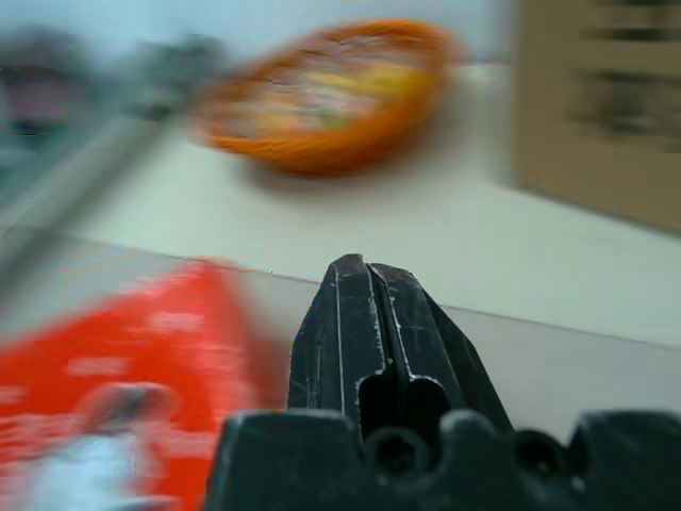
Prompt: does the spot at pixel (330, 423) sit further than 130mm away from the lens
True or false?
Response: False

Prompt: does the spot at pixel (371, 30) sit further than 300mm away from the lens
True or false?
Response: True

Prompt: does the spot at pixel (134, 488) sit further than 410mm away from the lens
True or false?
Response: False

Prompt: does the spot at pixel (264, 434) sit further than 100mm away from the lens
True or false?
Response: False

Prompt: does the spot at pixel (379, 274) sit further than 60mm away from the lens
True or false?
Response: True

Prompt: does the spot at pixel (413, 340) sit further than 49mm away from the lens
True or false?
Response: True

